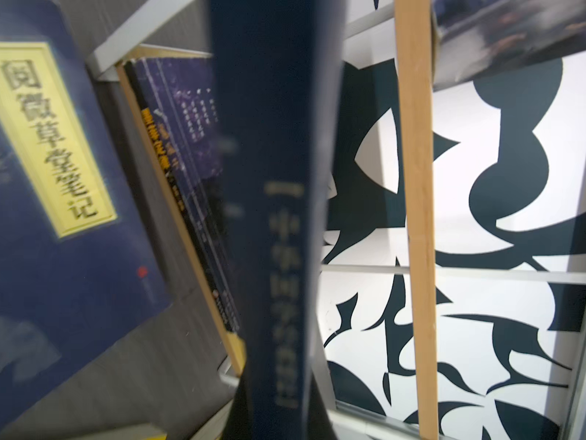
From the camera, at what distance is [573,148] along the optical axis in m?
0.29

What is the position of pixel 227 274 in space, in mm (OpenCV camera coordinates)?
(-57, 43, 209)

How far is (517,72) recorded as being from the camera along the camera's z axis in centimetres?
28.8

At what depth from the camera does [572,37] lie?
151 millimetres

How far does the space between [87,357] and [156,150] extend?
0.443 ft

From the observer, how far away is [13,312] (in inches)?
5.08

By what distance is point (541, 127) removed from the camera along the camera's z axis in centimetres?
29.7

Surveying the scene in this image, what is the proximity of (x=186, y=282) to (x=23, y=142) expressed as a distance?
150mm

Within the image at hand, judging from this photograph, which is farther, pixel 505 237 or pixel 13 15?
pixel 505 237

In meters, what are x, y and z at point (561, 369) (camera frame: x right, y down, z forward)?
(0.419, 0.217, 0.390)

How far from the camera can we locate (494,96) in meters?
0.30

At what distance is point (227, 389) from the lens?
28.1 cm

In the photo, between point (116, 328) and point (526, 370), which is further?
point (526, 370)

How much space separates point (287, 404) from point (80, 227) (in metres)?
0.16

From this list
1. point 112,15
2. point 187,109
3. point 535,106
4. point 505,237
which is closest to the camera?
point 187,109

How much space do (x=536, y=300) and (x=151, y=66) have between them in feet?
1.76

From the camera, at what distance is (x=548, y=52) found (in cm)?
16.3
